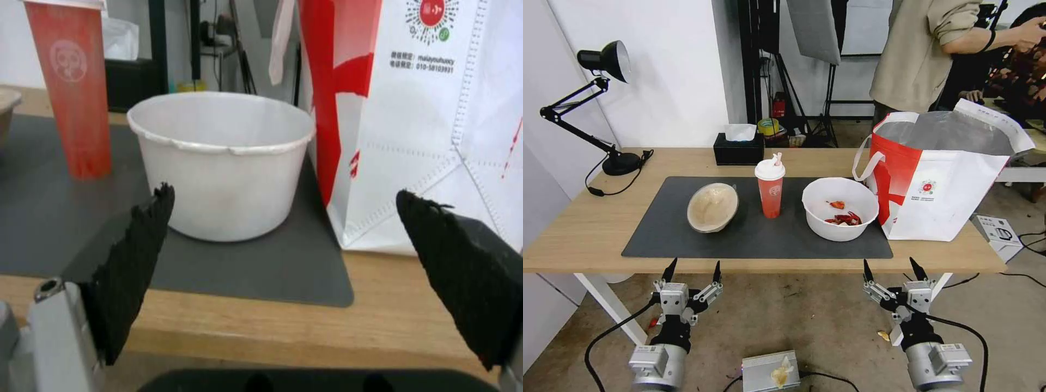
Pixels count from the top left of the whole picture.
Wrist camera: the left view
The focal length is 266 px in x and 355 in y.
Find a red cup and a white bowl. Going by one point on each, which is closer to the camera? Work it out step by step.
Red cup: pixel (71, 92), depth ≈ 34.3 cm
White bowl: pixel (222, 160), depth ≈ 25.2 cm
Depths: 25.2 < 34.3
Answer: white bowl
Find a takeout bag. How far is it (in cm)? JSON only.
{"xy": [430, 119], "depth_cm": 25.1}
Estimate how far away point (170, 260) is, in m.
0.273
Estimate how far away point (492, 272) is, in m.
0.076
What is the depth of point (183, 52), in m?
1.316
